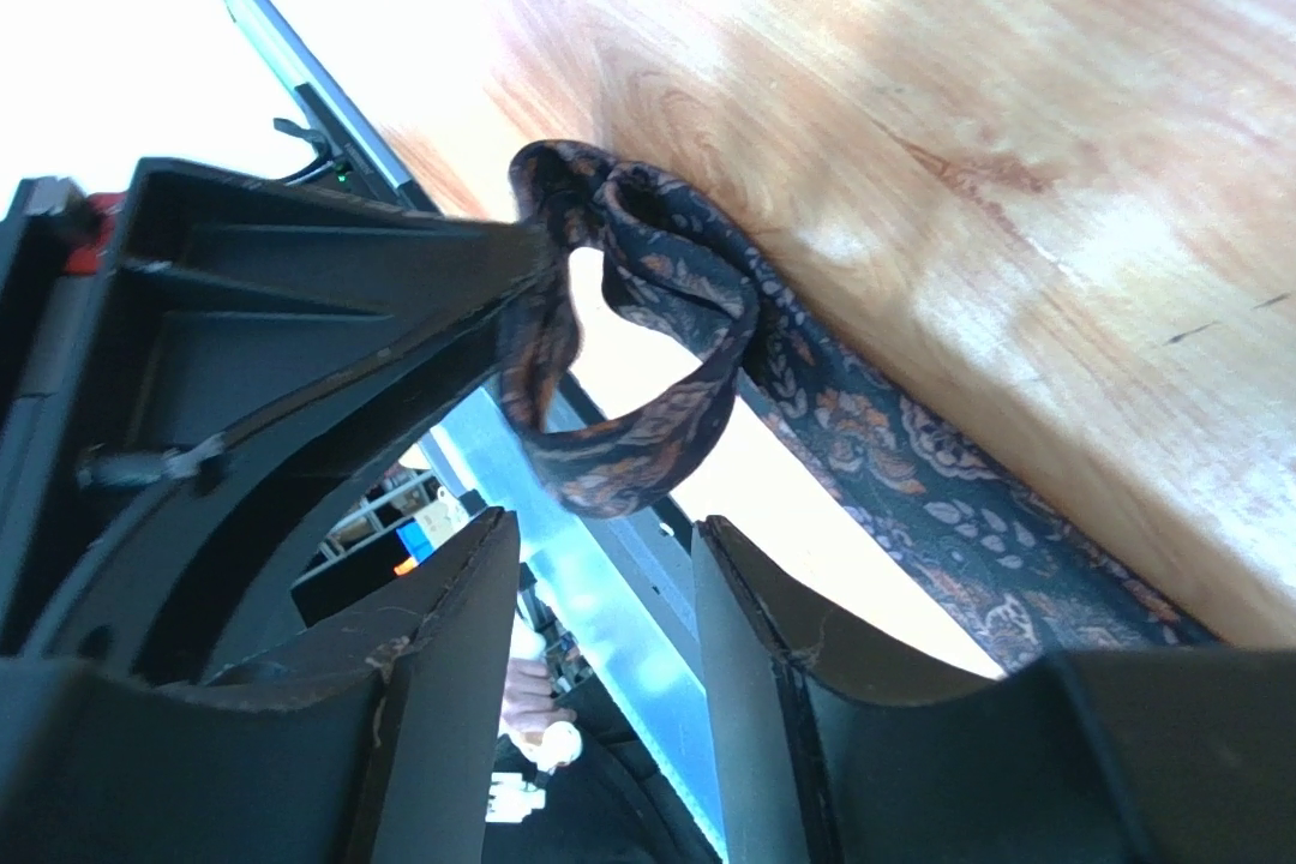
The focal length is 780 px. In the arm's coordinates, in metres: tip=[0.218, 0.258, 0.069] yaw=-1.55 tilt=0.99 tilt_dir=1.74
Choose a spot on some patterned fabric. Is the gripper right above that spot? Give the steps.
Patterned fabric: pixel (1017, 574)
Going straight down, the gripper lands at: (631, 500)
Gap right in the picture ≈ 0.053 m
Gap up in the picture ≈ 0.006 m, after correcting for the viewing angle (in raw pixels, the point is below the landing spot)
Picture right, in the arm's axes = (cos(yaw), sin(yaw)) = (cos(-1.55), sin(-1.55)) = (0.021, -1.000)
Picture up, in the arm's axes = (-sin(yaw), cos(yaw)) = (1.000, 0.021)
Move = gap right * picture right + gap up * picture up = 0.053 * (0.021, -1.000) + 0.006 * (1.000, 0.021) = (0.007, -0.053) m
Target = tip + move = (0.218, 0.258) + (0.007, -0.053) = (0.225, 0.205) m
Length of the move = sqrt(0.007^2 + (-0.053)^2) = 0.053 m
Lined up (within 0.02 m)? 0.053 >= 0.02, so no
